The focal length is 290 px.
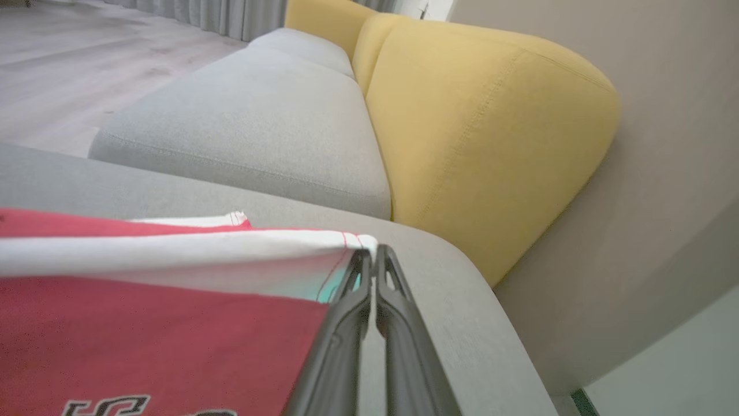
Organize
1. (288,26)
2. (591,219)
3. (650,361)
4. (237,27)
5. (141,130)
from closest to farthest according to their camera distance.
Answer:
(141,130) < (591,219) < (650,361) < (288,26) < (237,27)

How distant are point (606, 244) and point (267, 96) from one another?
809mm

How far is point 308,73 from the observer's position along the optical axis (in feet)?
3.436

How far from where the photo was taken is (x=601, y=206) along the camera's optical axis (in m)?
0.530

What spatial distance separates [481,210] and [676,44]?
0.429 metres

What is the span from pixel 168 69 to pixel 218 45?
41.87 inches

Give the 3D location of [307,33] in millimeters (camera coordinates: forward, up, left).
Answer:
(2176, 1534, 483)

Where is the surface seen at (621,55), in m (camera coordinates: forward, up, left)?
(0.542, 0.351, -0.503)

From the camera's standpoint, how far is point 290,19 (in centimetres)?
223.9

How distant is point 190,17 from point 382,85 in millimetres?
2971

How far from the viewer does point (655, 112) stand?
47.0 cm

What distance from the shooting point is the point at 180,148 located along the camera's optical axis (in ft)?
1.568

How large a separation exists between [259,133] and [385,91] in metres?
0.607

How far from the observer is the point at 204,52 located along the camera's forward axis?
219.3 centimetres

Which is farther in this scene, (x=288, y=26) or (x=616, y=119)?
(x=288, y=26)

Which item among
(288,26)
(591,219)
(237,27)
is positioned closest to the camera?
(591,219)

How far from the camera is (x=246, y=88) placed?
719 mm

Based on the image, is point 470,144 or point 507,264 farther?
point 507,264

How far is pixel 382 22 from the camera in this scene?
57.67 inches

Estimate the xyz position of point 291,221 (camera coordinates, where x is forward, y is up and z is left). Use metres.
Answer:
(0.358, 0.012, 0.098)

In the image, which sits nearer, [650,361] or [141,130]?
[141,130]

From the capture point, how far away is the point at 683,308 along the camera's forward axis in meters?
0.525

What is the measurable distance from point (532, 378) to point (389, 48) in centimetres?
126.3
